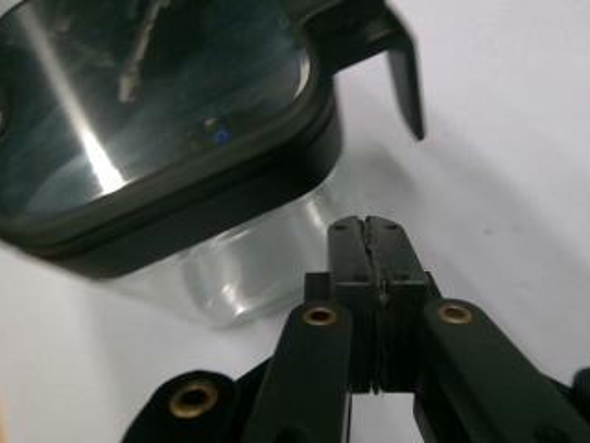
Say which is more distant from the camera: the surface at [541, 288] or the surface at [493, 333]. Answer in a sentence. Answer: In this photo, of the surface at [541, 288] and the surface at [493, 333], the more distant one is the surface at [541, 288].
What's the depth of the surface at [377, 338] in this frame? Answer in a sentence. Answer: Seen from the camera, the surface at [377, 338] lies at a depth of 7.7 cm.
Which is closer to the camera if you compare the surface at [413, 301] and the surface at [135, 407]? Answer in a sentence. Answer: Between the surface at [413, 301] and the surface at [135, 407], the one that comes first in depth is the surface at [413, 301].
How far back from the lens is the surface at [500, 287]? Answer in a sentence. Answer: Relative to the camera, the surface at [500, 287] sits at a depth of 13.2 cm.
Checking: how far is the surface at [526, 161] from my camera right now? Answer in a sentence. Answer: The surface at [526, 161] is at a depth of 14.8 cm.
